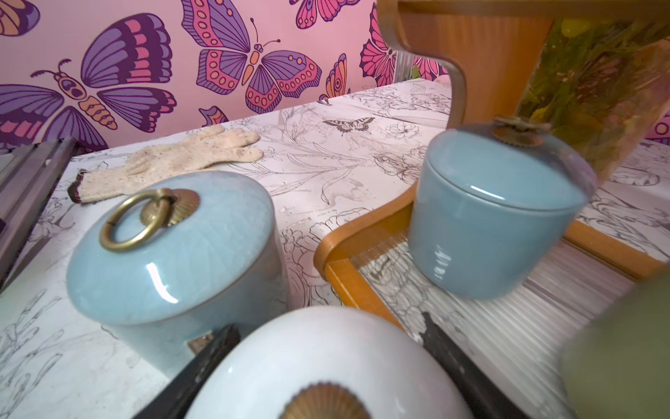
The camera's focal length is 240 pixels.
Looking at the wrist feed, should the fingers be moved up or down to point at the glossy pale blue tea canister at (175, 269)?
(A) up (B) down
A
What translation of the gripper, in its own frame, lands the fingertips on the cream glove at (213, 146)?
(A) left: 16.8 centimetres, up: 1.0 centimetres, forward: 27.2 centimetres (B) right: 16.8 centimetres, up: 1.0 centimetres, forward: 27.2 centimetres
A
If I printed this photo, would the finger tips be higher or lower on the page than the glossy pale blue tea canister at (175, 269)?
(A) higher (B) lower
B
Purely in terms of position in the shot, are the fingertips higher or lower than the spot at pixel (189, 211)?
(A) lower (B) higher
A
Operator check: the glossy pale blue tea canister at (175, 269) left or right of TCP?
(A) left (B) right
A
